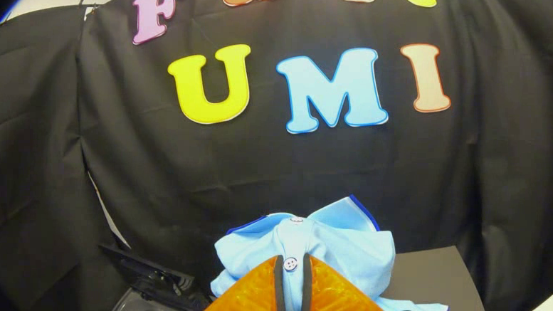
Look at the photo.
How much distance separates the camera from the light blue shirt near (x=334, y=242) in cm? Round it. Around 14 cm.
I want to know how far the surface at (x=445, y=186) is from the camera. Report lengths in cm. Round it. Around 73 cm.
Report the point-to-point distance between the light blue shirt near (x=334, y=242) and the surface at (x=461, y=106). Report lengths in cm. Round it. Around 86 cm.
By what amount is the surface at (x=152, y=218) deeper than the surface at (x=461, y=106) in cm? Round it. Around 25 cm.
